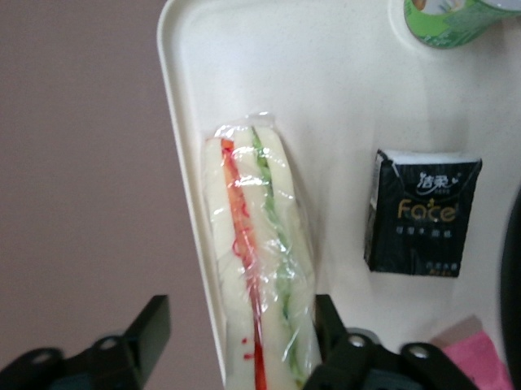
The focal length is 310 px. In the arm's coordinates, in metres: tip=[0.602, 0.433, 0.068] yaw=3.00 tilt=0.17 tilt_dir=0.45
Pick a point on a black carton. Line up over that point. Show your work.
Black carton: at (421, 213)
Spot straight below the gripper: (244, 302)
Gap right in the image ≈ 0.094 m
Gap up in the image ≈ 0.037 m
Image right, in the arm's axes = (cos(yaw), sin(yaw)) = (cos(3.00), sin(3.00)) = (-0.990, 0.141)
Image up, in the arm's axes = (-sin(yaw), cos(yaw)) = (-0.141, -0.990)
Move = gap right * image right + gap up * image up = 0.094 * (-0.990, 0.141) + 0.037 * (-0.141, -0.990) = (-0.098, -0.023) m
Target = tip + move = (0.602, 0.433) + (-0.098, -0.023) = (0.504, 0.410) m
Distance to move = sqrt((-0.098)^2 + (-0.023)^2) = 0.101 m
Already lined up (within 0.02 m)? 0.101 >= 0.02, so no
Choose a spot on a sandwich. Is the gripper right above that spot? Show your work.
Sandwich: at (258, 260)
Spot straight below the gripper: (244, 302)
Gap right in the image ≈ 0.009 m
Gap up in the image ≈ 0.024 m
Image right, in the arm's axes = (cos(yaw), sin(yaw)) = (cos(3.00), sin(3.00)) = (-0.990, 0.141)
Image up, in the arm's axes = (-sin(yaw), cos(yaw)) = (-0.141, -0.990)
Move = gap right * image right + gap up * image up = 0.009 * (-0.990, 0.141) + 0.024 * (-0.141, -0.990) = (-0.012, -0.022) m
Target = tip + move = (0.602, 0.433) + (-0.012, -0.022) = (0.590, 0.411) m
Distance to move = sqrt((-0.012)^2 + (-0.022)^2) = 0.025 m
Lined up (within 0.02 m)? 0.025 >= 0.02, so no
